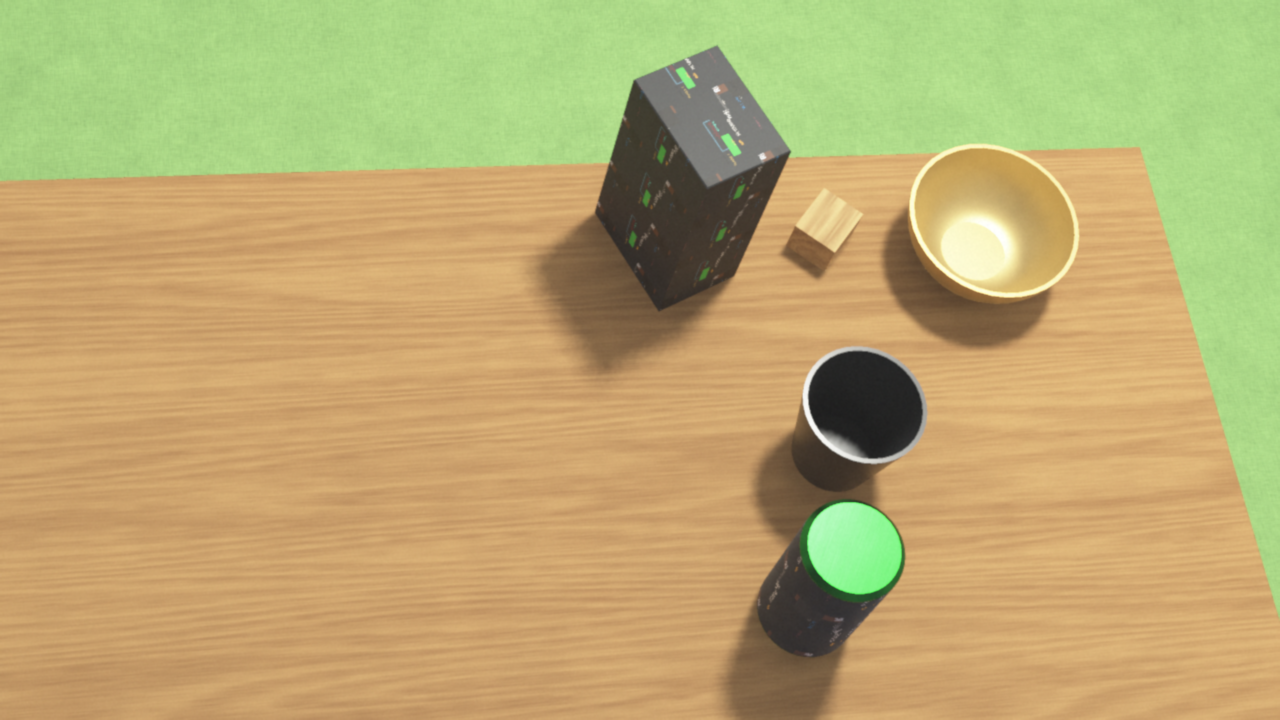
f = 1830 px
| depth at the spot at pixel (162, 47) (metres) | 2.24 |
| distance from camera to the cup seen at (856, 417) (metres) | 1.27 |
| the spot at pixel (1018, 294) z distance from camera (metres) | 1.29 |
